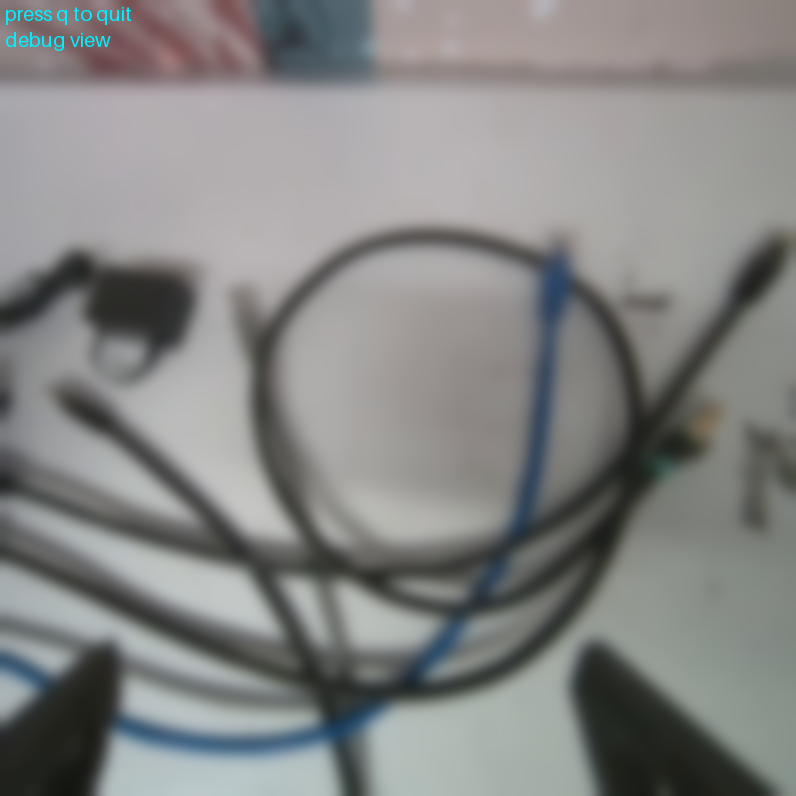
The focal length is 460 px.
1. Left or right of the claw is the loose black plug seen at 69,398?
left
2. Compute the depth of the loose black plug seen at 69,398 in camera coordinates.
roughly 10.3 inches
